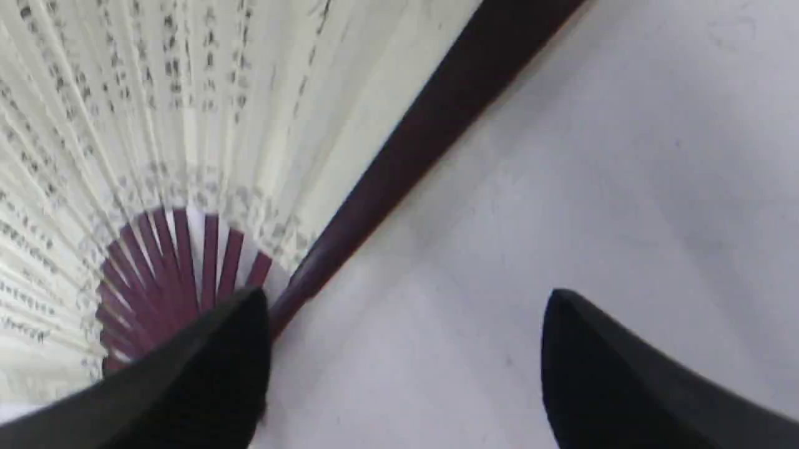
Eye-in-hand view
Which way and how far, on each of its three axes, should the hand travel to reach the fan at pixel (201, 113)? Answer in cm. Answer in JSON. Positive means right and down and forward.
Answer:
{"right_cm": -9.3, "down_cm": -1.5, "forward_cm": 15.7}
